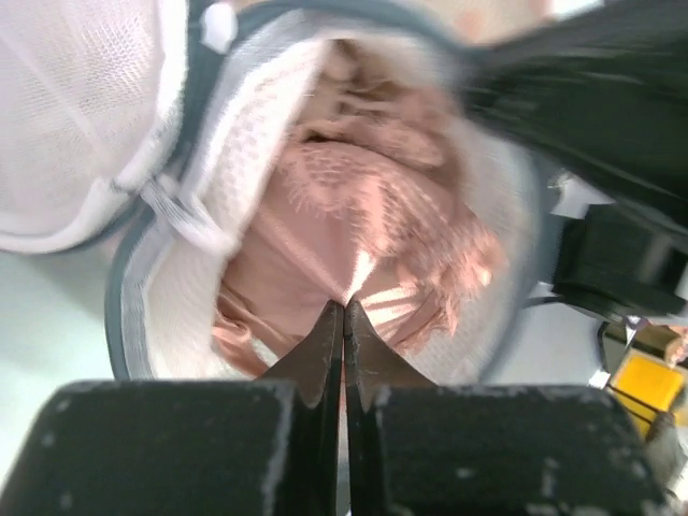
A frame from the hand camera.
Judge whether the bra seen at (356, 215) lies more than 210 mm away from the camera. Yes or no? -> no
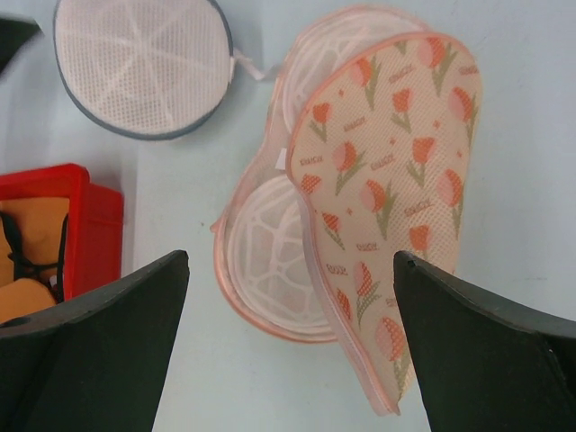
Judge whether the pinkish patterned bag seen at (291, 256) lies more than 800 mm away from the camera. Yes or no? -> no
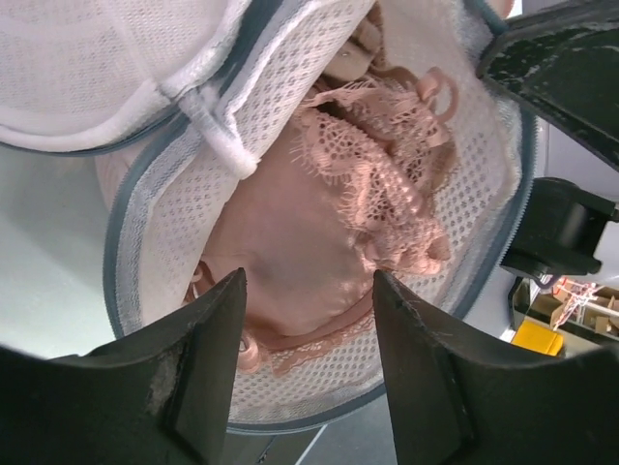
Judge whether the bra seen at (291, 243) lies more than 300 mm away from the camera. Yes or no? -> no
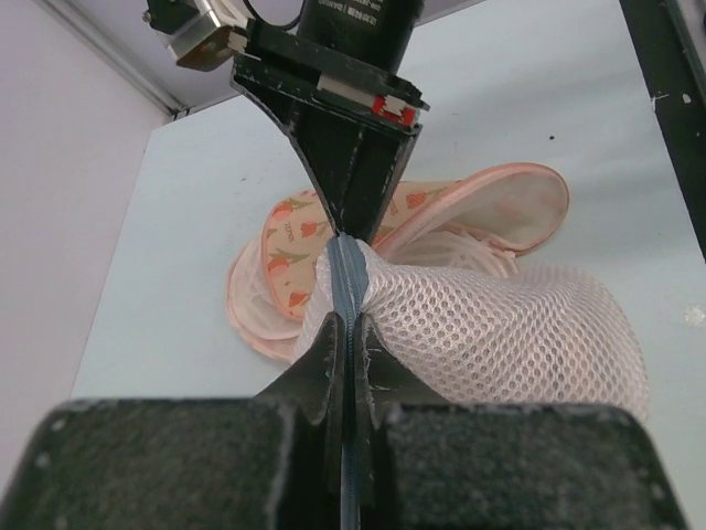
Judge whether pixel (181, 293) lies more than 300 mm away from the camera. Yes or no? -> yes
